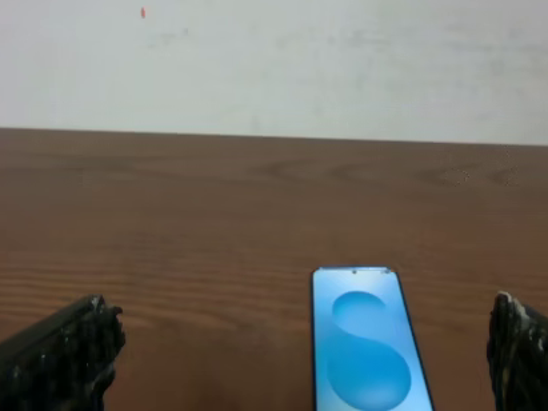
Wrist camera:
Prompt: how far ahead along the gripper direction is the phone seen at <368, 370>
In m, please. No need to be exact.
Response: 0.13m from the fingertips.

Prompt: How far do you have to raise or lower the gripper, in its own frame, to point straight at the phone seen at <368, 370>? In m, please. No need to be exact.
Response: Go 0.17m down.

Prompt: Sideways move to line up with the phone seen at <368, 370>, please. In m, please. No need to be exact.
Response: About 0.04m to the right, I think.

